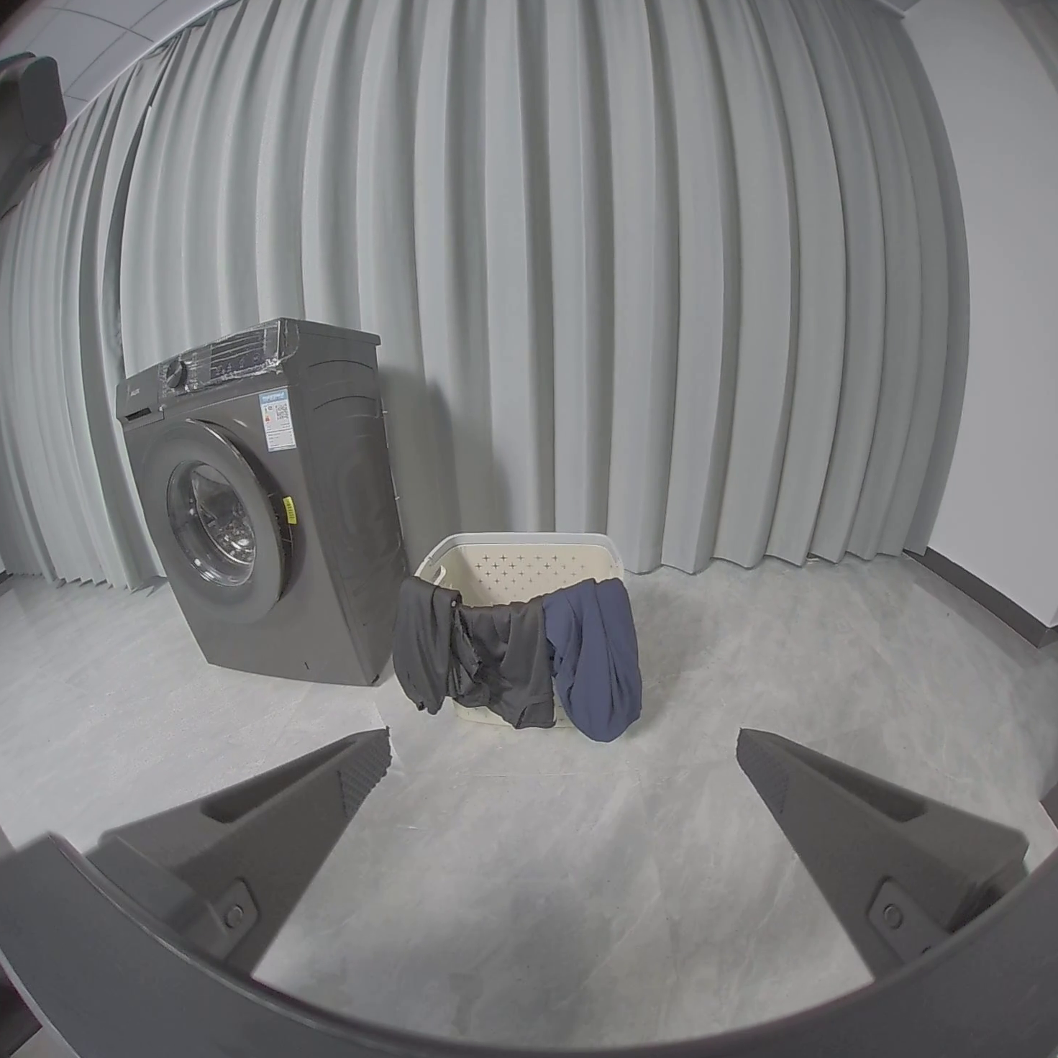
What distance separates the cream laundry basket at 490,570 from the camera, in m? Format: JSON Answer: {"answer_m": 0.868}
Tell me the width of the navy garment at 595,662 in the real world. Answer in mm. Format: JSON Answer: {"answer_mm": 150}
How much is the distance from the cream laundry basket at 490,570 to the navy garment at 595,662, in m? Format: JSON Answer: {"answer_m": 0.376}
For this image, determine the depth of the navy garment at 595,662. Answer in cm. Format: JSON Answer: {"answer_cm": 59.0}
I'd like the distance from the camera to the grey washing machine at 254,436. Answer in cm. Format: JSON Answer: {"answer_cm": 58.1}
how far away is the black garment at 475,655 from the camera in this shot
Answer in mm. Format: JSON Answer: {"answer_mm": 615}
